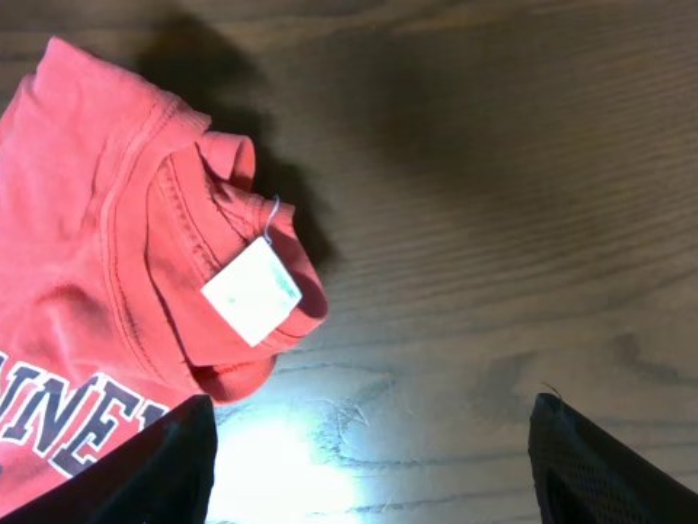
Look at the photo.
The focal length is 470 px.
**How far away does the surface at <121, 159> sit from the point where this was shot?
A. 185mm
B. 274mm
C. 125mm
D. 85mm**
A.

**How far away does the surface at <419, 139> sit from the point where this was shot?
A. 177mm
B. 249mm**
B.

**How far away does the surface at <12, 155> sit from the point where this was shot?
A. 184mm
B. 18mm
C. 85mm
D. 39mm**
A.

